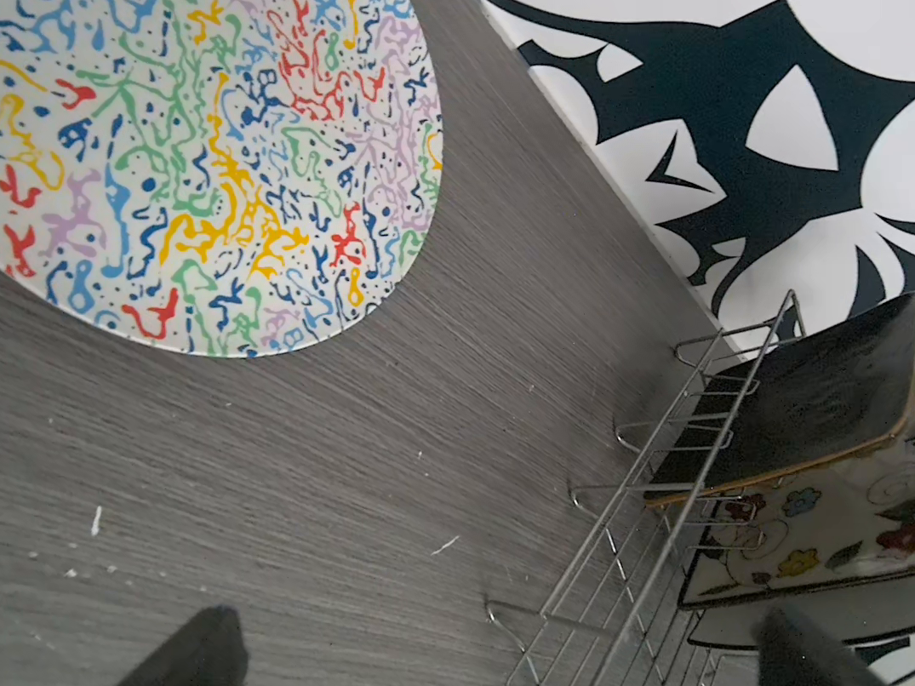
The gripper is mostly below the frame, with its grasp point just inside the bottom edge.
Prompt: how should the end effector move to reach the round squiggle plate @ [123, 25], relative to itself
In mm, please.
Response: 151 to the left, then 83 up, then 205 forward

